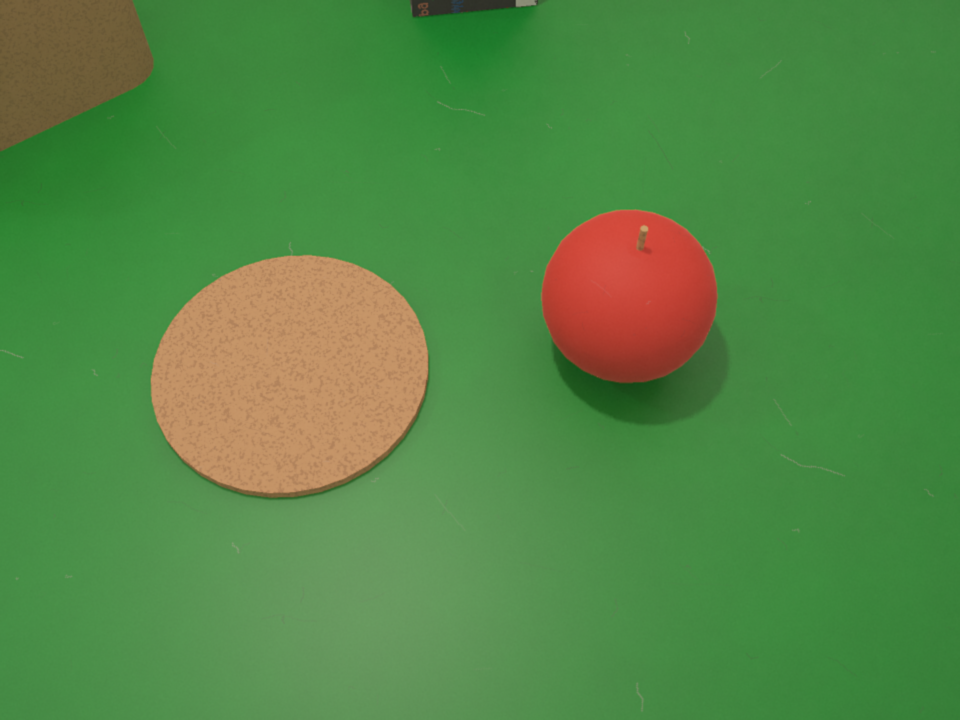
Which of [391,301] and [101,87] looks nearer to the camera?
[391,301]

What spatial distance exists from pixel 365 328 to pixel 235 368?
51mm

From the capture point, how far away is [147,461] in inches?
13.73

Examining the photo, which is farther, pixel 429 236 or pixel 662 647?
pixel 429 236

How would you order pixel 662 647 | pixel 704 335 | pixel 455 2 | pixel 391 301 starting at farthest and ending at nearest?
pixel 455 2 > pixel 391 301 > pixel 704 335 > pixel 662 647

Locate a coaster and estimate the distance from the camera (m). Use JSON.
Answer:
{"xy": [290, 376], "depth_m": 0.362}

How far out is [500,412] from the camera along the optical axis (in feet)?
1.180

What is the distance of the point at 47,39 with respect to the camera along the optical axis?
0.401 m

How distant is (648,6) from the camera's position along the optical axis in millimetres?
475

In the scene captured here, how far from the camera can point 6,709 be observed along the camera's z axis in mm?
305

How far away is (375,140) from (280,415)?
0.462ft

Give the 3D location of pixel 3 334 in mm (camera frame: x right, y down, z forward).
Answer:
(-183, -10, 376)

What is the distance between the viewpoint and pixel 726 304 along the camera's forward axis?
385 millimetres

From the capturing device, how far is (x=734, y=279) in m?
0.391

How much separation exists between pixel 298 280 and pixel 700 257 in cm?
15.5

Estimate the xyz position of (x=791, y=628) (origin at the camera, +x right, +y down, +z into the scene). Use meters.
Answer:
(0.102, 0.088, 0.319)

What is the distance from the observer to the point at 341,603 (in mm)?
323

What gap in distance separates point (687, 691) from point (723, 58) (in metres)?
0.291
